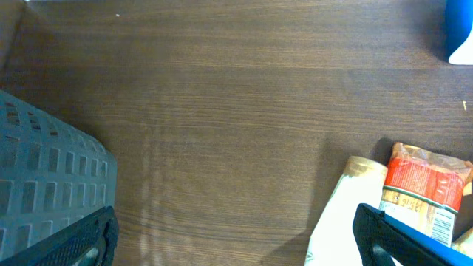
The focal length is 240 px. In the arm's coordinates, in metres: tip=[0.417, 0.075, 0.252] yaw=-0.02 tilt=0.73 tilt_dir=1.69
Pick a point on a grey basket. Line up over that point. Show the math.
Grey basket: pixel (58, 165)
Spot straight below the gripper: (259, 204)
Error right in the picture ≈ -0.204 m
Error up in the picture ≈ 0.040 m
Picture right, in the arm's axes = (cos(yaw), sin(yaw)) = (cos(-0.02), sin(-0.02)) = (1.000, -0.020)
Picture up, in the arm's axes = (-sin(yaw), cos(yaw)) = (0.020, 1.000)
Move = error right * picture right + error up * picture up = -0.204 * (1.000, -0.020) + 0.040 * (0.020, 1.000) = (-0.203, 0.044) m
Target = tip + move = (0.417, 0.075) + (-0.203, 0.044) = (0.214, 0.119) m
Length of the move = sqrt((-0.203)^2 + 0.044^2) = 0.208 m
Lined up before the move (within 0.02 m)? 0.208 >= 0.02, so no
